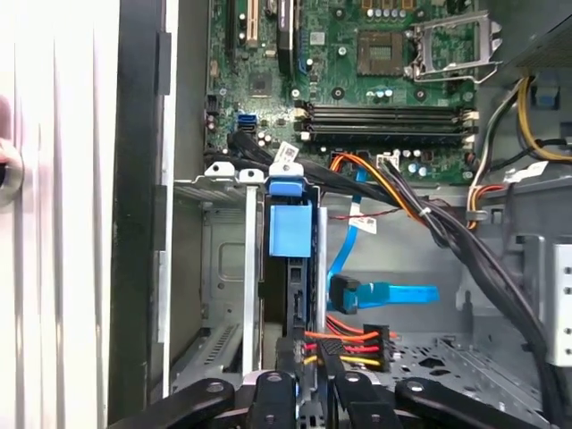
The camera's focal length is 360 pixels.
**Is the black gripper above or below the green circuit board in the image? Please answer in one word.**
Below

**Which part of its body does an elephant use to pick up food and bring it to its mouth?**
An elephant uses its trunk.

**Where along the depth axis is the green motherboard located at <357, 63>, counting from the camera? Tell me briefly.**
Depth: 327 millimeters.

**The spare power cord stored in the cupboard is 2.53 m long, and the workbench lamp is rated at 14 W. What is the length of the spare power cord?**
2.53 m

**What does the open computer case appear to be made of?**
Sheet metal

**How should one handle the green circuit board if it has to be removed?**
Hold its edges; avoid static.

